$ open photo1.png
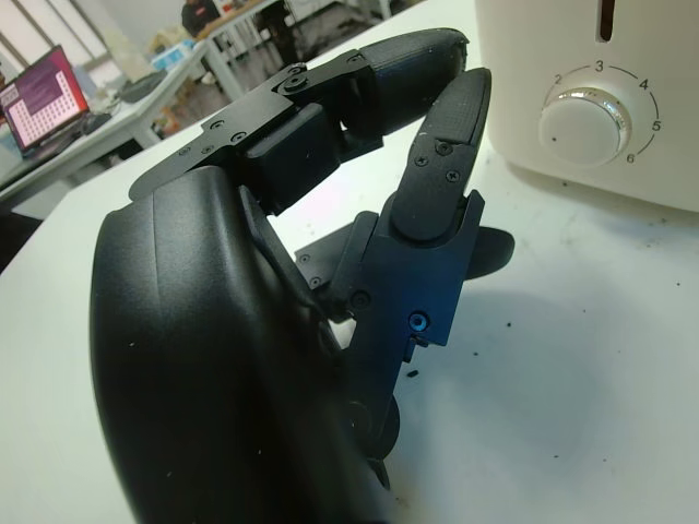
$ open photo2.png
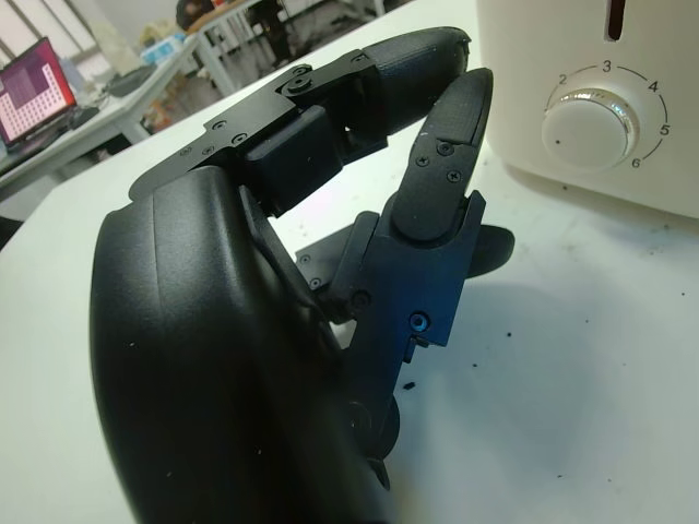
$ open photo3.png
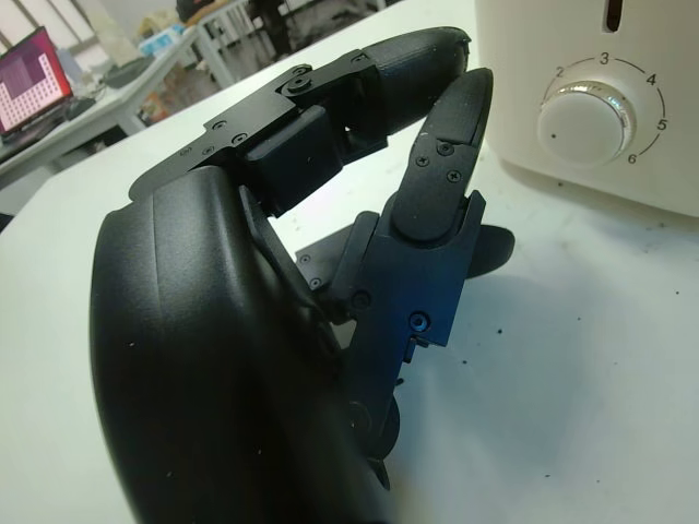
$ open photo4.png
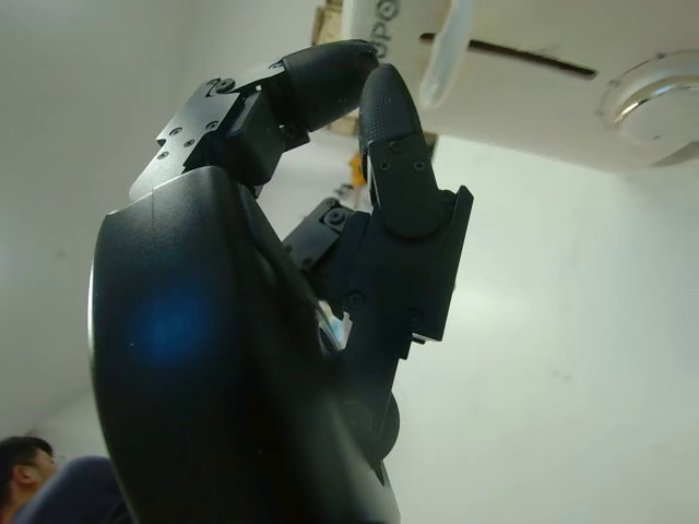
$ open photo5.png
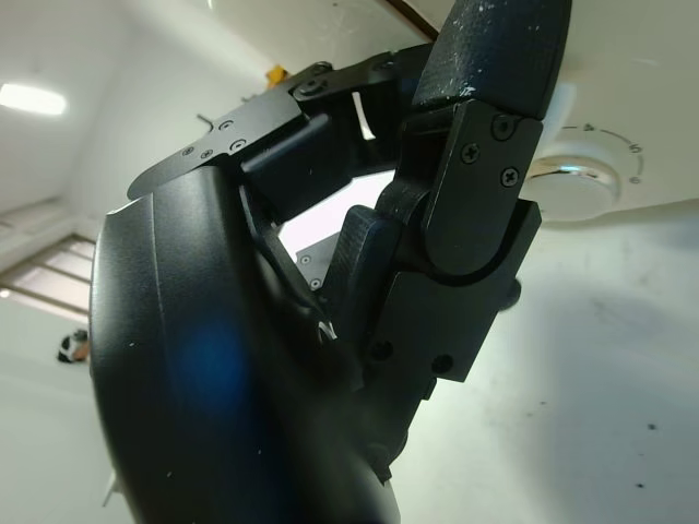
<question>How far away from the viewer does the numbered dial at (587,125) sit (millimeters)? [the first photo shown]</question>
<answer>106</answer>
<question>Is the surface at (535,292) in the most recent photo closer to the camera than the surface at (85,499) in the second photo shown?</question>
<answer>yes</answer>
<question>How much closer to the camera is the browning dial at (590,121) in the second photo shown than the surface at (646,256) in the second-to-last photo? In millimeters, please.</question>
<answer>54</answer>
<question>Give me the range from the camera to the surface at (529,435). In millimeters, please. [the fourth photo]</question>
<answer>212</answer>
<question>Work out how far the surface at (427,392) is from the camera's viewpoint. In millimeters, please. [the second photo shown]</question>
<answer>115</answer>
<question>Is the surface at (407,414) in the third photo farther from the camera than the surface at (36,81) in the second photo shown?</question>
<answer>no</answer>
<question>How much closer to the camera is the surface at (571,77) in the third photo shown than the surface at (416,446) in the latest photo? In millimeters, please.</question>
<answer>36</answer>
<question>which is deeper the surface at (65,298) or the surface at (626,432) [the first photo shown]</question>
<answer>surface at (65,298)</answer>
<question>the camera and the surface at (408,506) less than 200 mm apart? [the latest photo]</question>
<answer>yes</answer>
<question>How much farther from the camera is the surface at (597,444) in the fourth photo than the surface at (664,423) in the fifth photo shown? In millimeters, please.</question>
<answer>80</answer>
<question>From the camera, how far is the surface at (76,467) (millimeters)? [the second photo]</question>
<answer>154</answer>
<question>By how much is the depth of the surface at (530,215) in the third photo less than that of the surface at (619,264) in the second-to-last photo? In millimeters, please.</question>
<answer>26</answer>
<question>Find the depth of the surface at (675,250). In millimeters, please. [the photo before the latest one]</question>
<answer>141</answer>
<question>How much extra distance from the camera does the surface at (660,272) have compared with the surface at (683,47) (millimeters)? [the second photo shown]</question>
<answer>30</answer>
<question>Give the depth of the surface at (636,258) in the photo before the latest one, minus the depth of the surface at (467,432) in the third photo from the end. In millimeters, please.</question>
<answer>62</answer>
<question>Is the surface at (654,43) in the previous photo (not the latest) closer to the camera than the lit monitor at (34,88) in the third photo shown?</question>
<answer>yes</answer>
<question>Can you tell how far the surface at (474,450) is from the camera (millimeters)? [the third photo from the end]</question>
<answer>96</answer>
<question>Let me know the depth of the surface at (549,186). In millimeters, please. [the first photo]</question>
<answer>158</answer>
